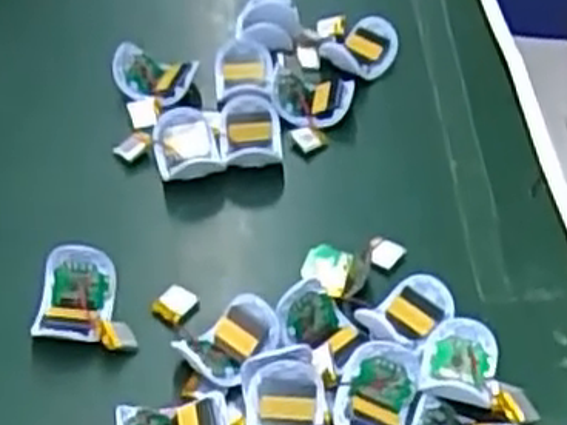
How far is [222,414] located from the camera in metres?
0.40

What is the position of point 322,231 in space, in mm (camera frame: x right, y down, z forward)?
(19, 9, 489)

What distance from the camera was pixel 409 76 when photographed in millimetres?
548

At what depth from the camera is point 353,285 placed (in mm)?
441

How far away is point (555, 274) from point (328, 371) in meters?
0.12

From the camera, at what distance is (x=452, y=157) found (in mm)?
507

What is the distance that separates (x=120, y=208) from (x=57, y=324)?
9.1 centimetres

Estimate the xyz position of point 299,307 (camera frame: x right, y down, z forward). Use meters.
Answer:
(0.007, 0.040, 0.428)

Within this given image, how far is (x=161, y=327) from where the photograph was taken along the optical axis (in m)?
0.44

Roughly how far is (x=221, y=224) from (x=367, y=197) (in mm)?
72

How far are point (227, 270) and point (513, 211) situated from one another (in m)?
0.14

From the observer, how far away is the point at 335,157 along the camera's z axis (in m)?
0.52

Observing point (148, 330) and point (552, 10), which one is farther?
point (552, 10)

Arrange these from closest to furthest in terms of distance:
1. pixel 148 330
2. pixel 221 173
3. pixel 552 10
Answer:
pixel 148 330
pixel 221 173
pixel 552 10

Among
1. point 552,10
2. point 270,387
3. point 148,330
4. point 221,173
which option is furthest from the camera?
point 552,10

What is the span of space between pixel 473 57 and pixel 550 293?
16.1 centimetres

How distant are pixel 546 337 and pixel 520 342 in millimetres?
11

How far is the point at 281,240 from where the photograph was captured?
476 millimetres

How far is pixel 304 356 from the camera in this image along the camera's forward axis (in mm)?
397

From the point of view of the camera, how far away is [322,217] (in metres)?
0.49

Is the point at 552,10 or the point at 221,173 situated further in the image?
the point at 552,10

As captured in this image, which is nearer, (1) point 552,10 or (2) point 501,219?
(2) point 501,219

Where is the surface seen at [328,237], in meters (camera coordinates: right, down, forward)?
(0.022, 0.012, 0.482)
